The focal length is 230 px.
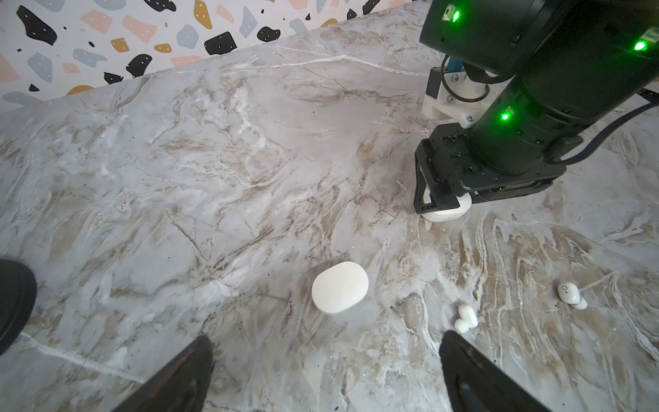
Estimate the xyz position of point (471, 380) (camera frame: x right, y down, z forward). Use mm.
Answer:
(47, 48, 73)

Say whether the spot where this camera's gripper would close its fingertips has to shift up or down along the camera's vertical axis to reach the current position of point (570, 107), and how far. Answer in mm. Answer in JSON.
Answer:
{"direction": "up", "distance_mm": 113}

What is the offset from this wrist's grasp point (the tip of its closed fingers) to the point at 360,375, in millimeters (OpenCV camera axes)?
(34, 89, 124)

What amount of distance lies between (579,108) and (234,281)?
30.6cm

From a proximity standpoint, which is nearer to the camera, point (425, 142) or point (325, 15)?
point (425, 142)

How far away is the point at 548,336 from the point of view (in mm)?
235

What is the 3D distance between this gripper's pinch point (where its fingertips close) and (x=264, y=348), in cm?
16.1

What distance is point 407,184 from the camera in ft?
1.037

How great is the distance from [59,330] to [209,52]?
472 mm

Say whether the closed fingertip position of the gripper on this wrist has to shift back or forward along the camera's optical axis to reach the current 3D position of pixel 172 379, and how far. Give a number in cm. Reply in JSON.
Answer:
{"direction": "back", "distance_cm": 2.3}

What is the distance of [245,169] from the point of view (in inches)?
12.74

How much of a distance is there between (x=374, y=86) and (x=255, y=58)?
234mm

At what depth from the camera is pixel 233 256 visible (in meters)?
0.268

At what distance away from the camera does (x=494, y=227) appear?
289 mm

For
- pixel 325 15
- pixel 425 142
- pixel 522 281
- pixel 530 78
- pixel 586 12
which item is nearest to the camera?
pixel 586 12

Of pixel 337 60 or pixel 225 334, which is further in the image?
pixel 337 60

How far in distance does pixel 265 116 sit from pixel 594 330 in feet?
1.569

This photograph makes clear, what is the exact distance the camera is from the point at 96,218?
0.941 feet

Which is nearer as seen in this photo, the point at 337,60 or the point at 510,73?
the point at 510,73

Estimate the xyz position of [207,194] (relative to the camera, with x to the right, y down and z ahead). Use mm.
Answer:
(-155, -28, 304)

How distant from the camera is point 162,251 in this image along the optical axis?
0.883 ft

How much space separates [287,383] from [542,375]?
0.245 metres

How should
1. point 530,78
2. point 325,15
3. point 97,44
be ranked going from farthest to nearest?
point 325,15 > point 97,44 > point 530,78

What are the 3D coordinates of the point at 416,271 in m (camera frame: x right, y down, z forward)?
(0.104, 0.058, 0.262)

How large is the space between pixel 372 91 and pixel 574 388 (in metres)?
0.429

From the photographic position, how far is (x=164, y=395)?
66 mm

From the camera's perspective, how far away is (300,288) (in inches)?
9.94
